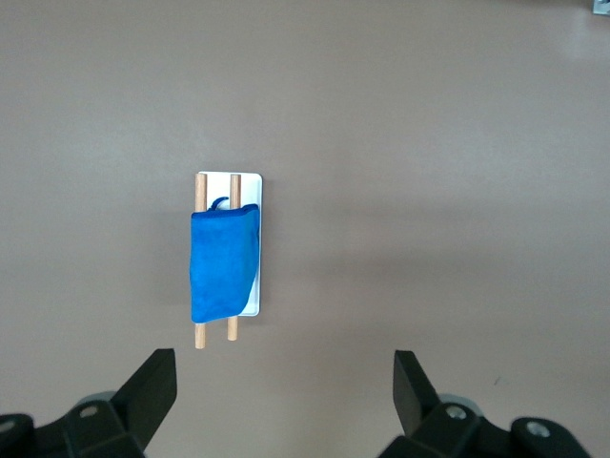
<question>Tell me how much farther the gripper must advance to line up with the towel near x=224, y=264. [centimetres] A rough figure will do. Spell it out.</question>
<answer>Thirty-four centimetres</answer>
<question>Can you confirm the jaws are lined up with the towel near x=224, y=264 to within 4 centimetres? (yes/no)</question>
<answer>No</answer>
